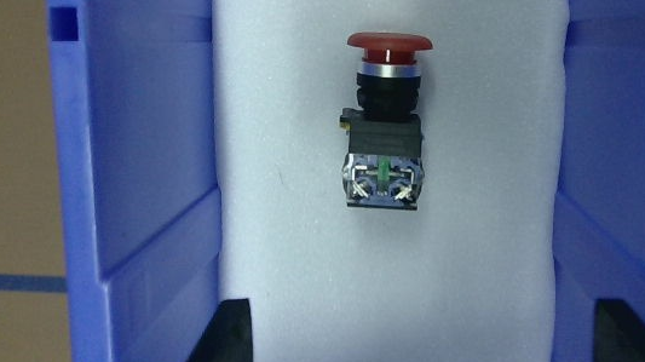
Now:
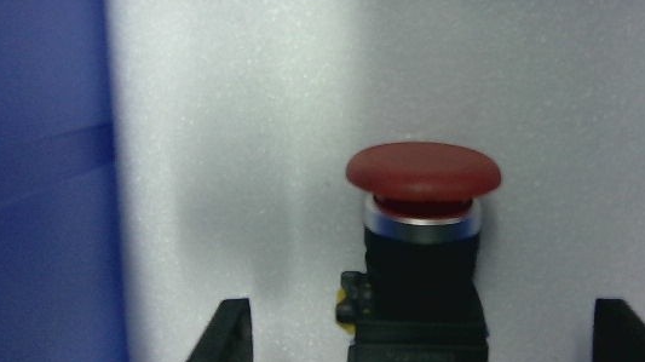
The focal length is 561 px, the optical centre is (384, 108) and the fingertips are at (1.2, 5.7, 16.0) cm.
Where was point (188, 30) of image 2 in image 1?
out of view
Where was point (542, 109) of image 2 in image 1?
[462, 17]
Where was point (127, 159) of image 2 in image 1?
[220, 39]
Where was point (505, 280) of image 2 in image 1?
[438, 118]
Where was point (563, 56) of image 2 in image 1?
out of view
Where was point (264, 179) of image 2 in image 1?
[299, 54]
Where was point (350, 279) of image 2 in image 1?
[347, 111]
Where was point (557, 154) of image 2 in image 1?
[471, 44]
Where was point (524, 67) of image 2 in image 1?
out of view
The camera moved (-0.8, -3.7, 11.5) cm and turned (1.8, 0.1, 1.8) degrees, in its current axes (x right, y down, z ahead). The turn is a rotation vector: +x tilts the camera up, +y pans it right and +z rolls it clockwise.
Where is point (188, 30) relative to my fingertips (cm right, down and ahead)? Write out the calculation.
Match in image 1: out of view, so can't triangulate
Depth ~ 15.8 cm
Right of the camera = (x - centre x) * depth / focal length = (188 - 384) * 15.8 / 561 = -5.5 cm
Down from the camera = (y - centre y) * depth / focal length = (30 - 108) * 15.8 / 561 = -2.2 cm
From the fingertips = (right, down, depth) - fingertips = (-5.5, -2.2, 15.8) - (1.2, 5.7, 16.0) = (-6.7, -7.9, -0.2) cm
Between the fingers? no
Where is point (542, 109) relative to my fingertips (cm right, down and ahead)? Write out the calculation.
Match in image 1: (462, 17)
Lens distortion: small
With the camera's turn undone = (462, 17) rotated by (-1.8, -0.1, -1.8) degrees = (458, 33)
Parallax in x = 458 - 542 = -84 px
Pixels from centre = 458 - 384 = 74 px
Depth = (focal length * move right - pixels from centre * move ahead) / parallax = (561 * (-0.8) - 74 * 11.5) / (-84) = (-448.8 - 851) / (-84) = -1299.8 / (-84) = 15.5 cm
Right of the camera = (x - centre x) * depth / focal length = (542 - 384) * 15.5 / 561 = 4.4 cm
Down from the camera = (y - centre y) * depth / focal length = (109 - 108) * 15.5 / 561 = 0.0 cm
From the fingertips = (right, down, depth) - fingertips = (4.4, 0.0, 15.5) - (1.2, 5.7, 16.0) = (3.2, -5.7, -0.5) cm
Between the fingers? no
